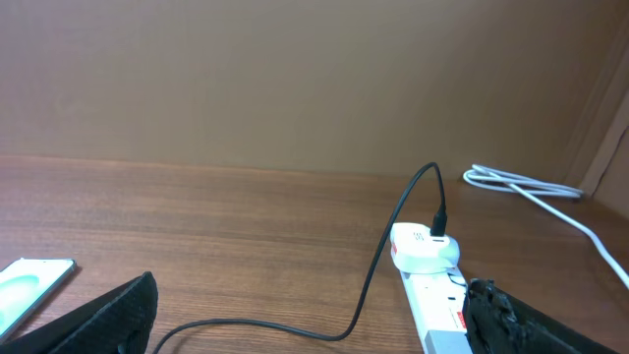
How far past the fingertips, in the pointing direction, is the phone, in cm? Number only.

18.5

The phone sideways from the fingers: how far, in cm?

left: 29.6

